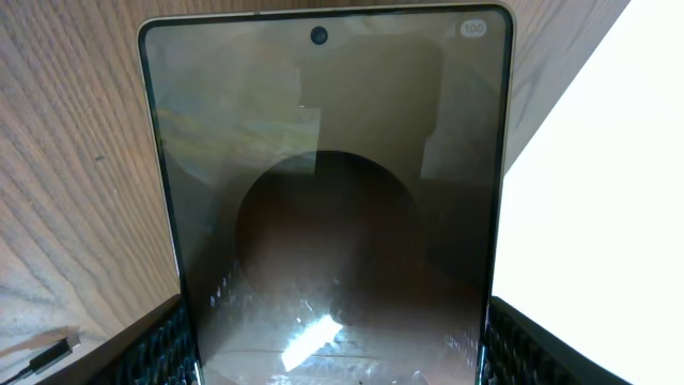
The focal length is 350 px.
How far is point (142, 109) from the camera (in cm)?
16.1
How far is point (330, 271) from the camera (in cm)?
8.9
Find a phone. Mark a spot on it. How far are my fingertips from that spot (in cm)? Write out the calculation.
Where the fingertips would meet: pixel (341, 315), depth ≈ 9.5 cm
Phone: pixel (328, 110), depth ≈ 7.8 cm
Ahead = object depth - fingertip depth = 7.8 - 9.5 = -1.7 cm
Right of the fingertips ≈ -0.3 cm
Down from the fingertips ≈ -5.2 cm
Total distance = √(ahead² + right² + down²) = √((-1.7)² + (-0.3)² + (-5.2)²) = 5.5 cm
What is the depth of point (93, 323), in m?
0.264
